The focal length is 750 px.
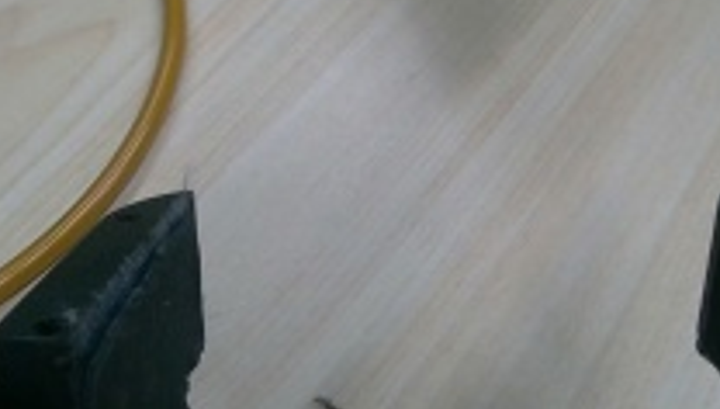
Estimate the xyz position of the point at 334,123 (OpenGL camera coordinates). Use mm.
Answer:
(-5, 18, -167)

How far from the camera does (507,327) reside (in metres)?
0.143

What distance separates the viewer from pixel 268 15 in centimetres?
18.2

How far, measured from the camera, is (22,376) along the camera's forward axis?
0.068m

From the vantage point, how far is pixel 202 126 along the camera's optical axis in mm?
166

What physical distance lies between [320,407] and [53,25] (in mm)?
111

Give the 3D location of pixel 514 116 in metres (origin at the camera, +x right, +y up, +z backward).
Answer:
(0.035, 0.020, -0.168)

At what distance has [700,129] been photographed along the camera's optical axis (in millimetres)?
167

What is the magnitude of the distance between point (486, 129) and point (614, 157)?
2.9cm

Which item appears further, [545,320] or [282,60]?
[282,60]

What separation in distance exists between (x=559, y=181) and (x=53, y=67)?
0.116 m

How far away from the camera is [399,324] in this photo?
0.472 ft

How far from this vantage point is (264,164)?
0.161m

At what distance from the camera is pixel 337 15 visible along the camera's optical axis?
0.182 meters

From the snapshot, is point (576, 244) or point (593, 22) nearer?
point (576, 244)

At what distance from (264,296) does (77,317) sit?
77 millimetres

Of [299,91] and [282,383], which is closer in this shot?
[282,383]

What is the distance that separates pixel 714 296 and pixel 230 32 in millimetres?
125

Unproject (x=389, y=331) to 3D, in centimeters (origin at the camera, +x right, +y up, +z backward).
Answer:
(0.6, -2.4, -14.3)

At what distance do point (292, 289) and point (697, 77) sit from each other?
0.107 m

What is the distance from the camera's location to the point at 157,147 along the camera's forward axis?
6.43 inches
